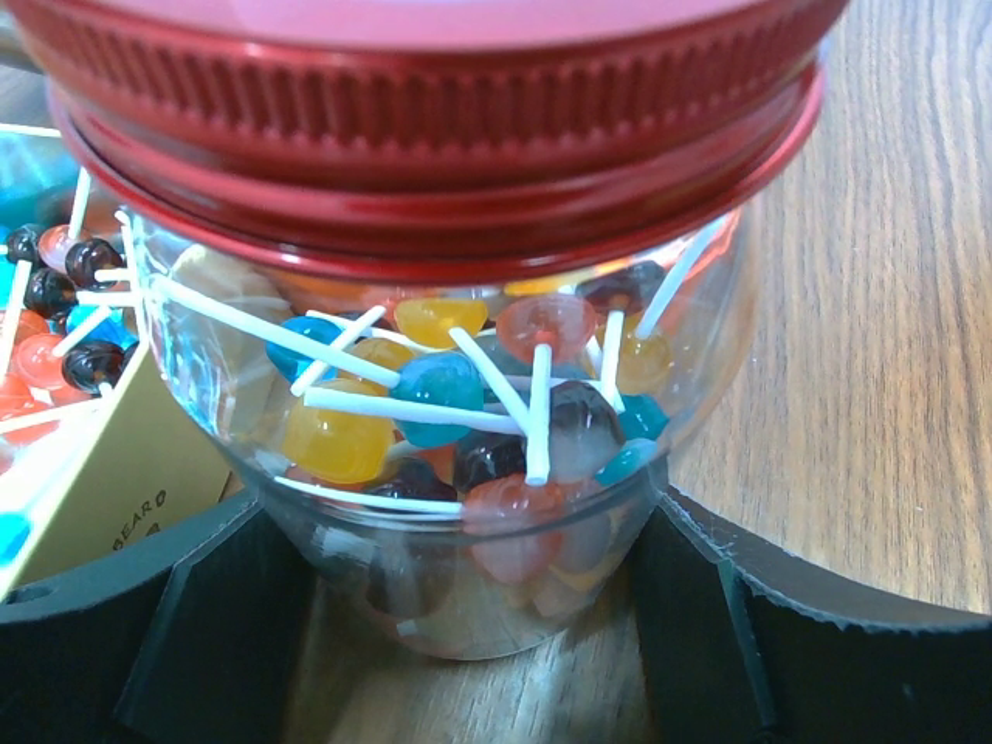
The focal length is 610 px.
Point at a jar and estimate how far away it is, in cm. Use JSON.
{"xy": [445, 244], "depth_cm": 4.9}
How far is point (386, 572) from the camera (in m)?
0.088
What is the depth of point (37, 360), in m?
0.155
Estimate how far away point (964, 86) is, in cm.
26.6
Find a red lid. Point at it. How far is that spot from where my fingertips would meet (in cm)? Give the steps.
Where the fingertips would meet: at (472, 476), depth ≈ 14.8 cm
Red lid: at (419, 140), depth ≈ 4.3 cm
Forward = object depth - fingertip depth = 4.3 - 14.8 = -10.5 cm
Right of the fingertips ≈ 0.2 cm
Down from the fingertips ≈ -4.1 cm
Total distance = √(forward² + right² + down²) = √((-10.5)² + 0.2² + (-4.1)²) = 11.3 cm
